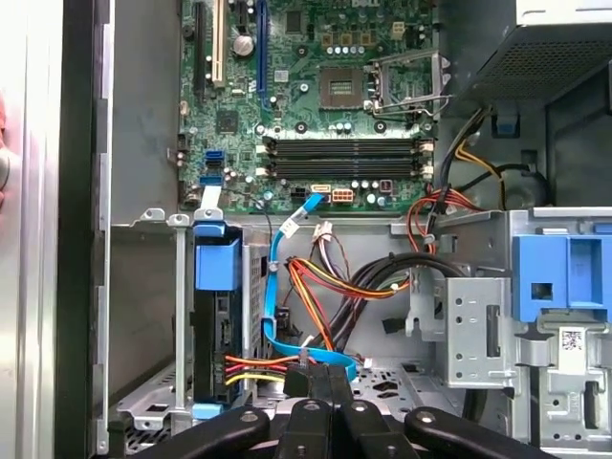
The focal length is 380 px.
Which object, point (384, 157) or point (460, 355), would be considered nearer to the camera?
point (460, 355)

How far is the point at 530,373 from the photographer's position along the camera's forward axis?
0.206 metres

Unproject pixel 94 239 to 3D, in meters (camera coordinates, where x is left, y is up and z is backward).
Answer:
(0.122, -0.003, -0.215)

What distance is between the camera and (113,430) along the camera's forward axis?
0.212 meters

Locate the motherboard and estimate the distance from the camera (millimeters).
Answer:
(316, 95), 366 millimeters

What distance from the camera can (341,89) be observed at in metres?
0.363

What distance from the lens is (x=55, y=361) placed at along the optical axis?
0.210m

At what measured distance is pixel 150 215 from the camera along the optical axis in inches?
9.01

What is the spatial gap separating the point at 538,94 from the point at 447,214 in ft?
0.409

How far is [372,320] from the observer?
0.372 meters

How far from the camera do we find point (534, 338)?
20.3 centimetres

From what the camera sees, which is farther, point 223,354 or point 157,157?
point 157,157

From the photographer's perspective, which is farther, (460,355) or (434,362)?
(434,362)

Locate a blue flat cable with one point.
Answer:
(273, 287)

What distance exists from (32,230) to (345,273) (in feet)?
1.096

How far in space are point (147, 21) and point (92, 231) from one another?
0.675ft

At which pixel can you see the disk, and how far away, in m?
(215, 325), 0.227 m

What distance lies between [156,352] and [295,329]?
0.128 metres

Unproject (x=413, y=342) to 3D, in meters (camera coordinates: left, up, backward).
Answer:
(-0.105, -0.106, -0.368)

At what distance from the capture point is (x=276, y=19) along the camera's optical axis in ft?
1.214
